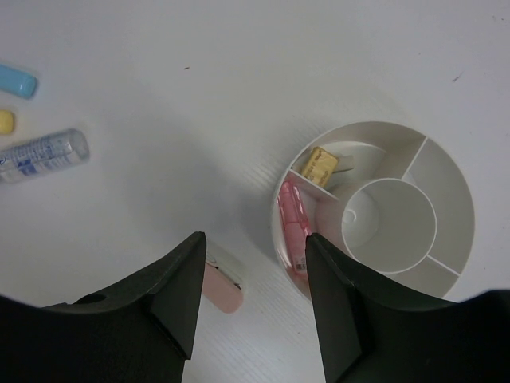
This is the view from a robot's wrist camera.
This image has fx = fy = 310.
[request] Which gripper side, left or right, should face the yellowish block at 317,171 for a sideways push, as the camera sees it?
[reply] right
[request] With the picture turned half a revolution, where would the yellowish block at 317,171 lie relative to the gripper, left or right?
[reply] left
